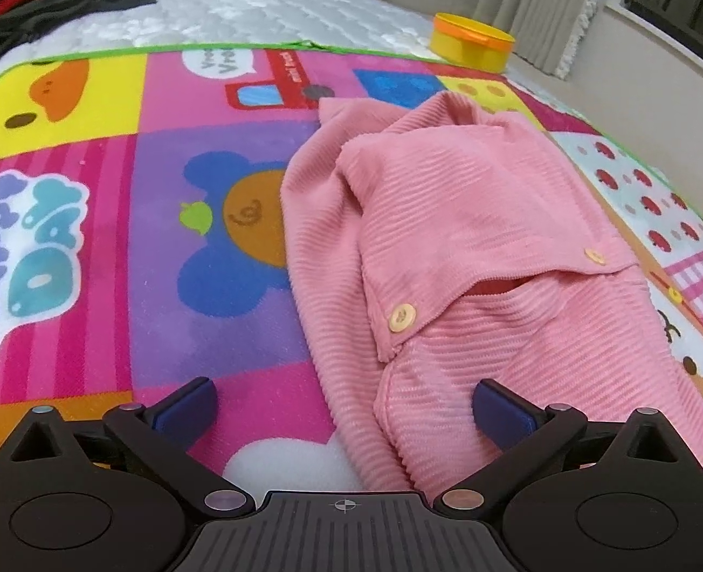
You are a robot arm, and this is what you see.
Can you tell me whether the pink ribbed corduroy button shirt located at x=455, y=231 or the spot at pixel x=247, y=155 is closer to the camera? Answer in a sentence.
From the camera's viewpoint, the closer of the pink ribbed corduroy button shirt located at x=455, y=231 and the spot at pixel x=247, y=155 is the pink ribbed corduroy button shirt located at x=455, y=231.
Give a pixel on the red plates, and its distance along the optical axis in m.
This photo doesn't show any red plates.
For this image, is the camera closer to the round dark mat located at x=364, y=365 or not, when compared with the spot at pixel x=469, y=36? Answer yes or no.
There isn't a round dark mat in this view.
